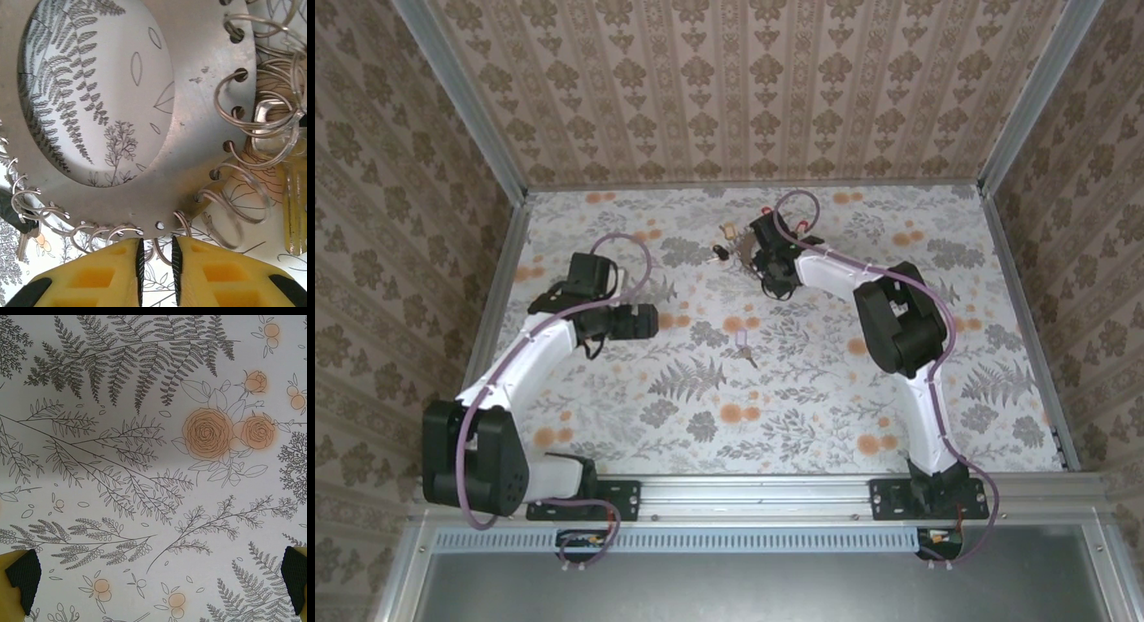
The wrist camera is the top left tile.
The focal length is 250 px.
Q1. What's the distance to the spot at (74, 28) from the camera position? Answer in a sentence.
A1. The spot at (74, 28) sits about 11.0 centimetres away.

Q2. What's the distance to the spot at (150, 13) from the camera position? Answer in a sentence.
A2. The spot at (150, 13) sits about 9.0 centimetres away.

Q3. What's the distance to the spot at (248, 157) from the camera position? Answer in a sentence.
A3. The spot at (248, 157) sits about 8.4 centimetres away.

